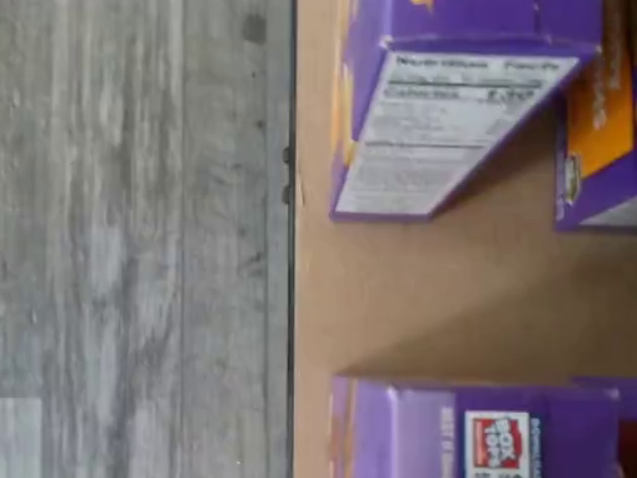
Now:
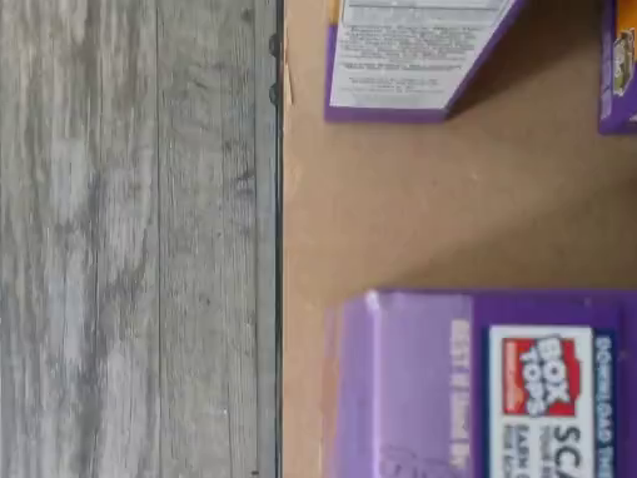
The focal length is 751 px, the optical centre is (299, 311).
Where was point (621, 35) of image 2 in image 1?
[570, 156]
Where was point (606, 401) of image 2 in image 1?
[537, 458]
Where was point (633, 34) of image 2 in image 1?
[580, 157]
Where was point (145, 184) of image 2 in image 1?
[171, 264]
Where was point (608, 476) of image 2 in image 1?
out of view
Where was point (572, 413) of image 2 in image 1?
[517, 466]
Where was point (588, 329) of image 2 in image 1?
[526, 414]
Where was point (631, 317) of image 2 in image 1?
[552, 405]
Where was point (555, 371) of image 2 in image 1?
[506, 439]
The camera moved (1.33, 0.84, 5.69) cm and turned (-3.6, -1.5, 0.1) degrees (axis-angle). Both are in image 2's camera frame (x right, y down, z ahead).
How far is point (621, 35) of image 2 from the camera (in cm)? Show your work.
Match in image 1: (570, 156)
Lens distortion: small
With the camera's turn undone = (570, 156) rotated by (3.6, 1.5, -0.1) degrees = (596, 104)
Parallax in y = 104 - 35 = 69 px
Pixels from centre = 104 - 311 = -207 px
Depth = (focal length · move down - pixels from centre · move ahead) / parallax = (751 · 0.84 - (-207) · 5.69) / 69 = (630.84 - (-1177.83)) / 69 = 1808.67 / 69 = 26.2 cm
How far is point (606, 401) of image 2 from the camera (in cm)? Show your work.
Match in image 1: (537, 458)
Lens distortion: small
With the camera's turn undone = (537, 458) rotated by (3.6, 1.5, -0.1) degrees = (556, 410)
Parallax in x = 556 - 606 = -50 px
Pixels from centre = 556 - 299 = 257 px
Depth = (focal length · move right - pixels from centre · move ahead) / parallax = (751 · 1.33 - 257 · 5.69) / (-50) = (998.83 - 1462.33) / (-50) = -463.5 / (-50) = 9.3 cm
